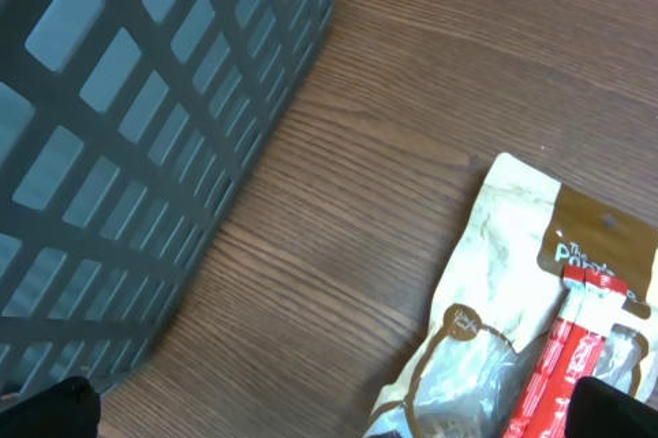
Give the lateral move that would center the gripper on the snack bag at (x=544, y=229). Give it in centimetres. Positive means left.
-13.9

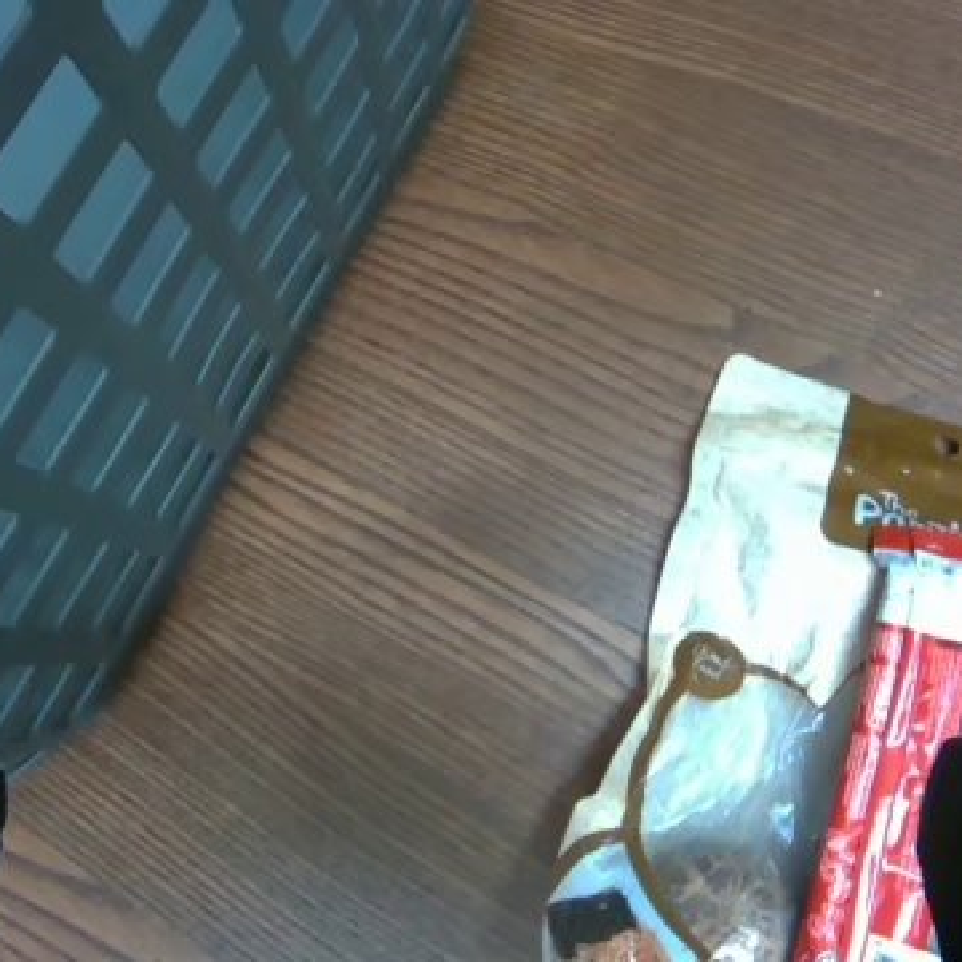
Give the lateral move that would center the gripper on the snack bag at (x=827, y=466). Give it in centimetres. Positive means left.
-12.8

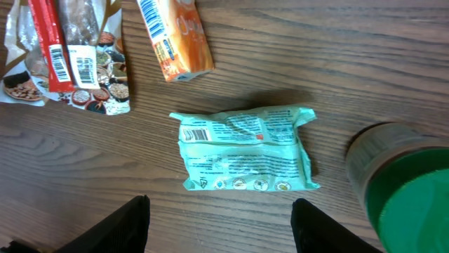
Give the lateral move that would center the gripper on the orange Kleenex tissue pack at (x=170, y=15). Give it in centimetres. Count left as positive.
3.6

